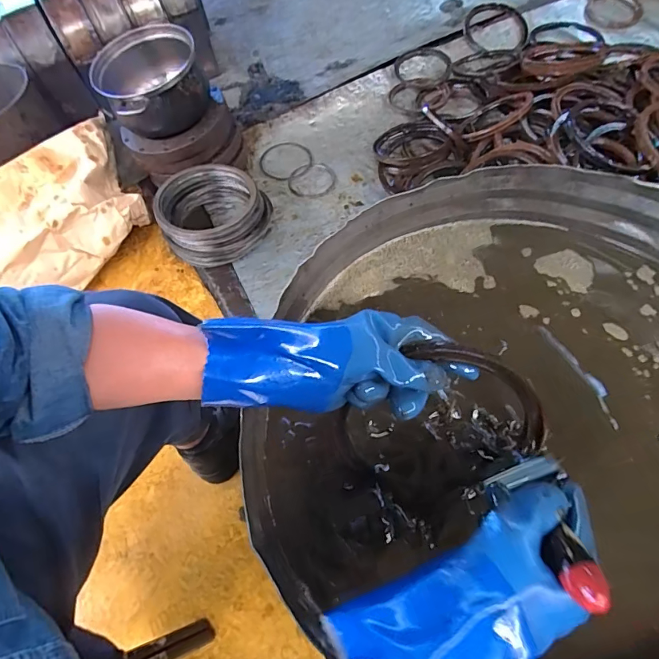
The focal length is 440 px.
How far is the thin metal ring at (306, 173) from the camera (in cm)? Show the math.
Endpoints: (287, 181), (336, 181)
Physical size ≈ 12.1 cm
Apparent size = 336 - 287 = 49 px
Depth = focal length × physical size / apparent size = 440 × 12.1 / 49 = 108.7 cm
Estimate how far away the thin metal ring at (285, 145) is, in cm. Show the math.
Endpoints: (258, 161), (313, 161)
Physical size ≈ 13.9 cm
Apparent size = 313 - 258 = 55 px
Depth = focal length × physical size / apparent size = 440 × 13.9 / 55 = 111.2 cm
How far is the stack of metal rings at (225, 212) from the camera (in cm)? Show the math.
Endpoints: (152, 210), (273, 210)
Physical size ≈ 26.3 cm
Apparent size = 273 - 152 = 121 px
Depth = focal length × physical size / apparent size = 440 × 26.3 / 121 = 95.6 cm
